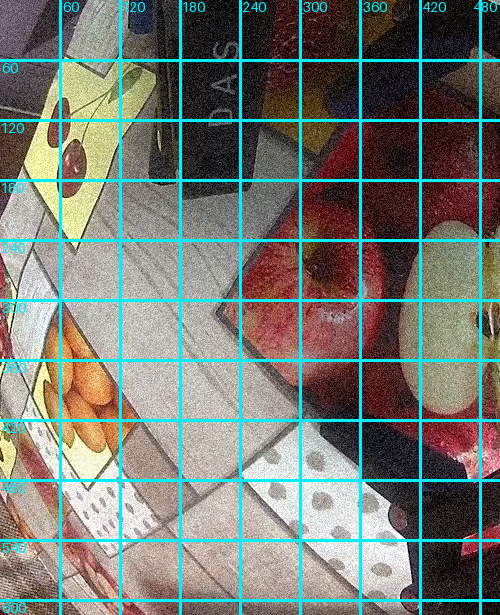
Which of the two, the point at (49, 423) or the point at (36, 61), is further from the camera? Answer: the point at (36, 61)
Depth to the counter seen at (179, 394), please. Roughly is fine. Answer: 16 centimeters
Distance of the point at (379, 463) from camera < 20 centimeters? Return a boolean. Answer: true
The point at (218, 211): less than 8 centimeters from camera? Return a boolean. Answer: false
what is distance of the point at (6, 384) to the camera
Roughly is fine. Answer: 30 centimeters
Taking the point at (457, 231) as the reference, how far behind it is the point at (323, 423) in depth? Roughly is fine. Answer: 2 centimeters
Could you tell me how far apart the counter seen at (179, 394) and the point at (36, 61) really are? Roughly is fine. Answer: 50 centimeters
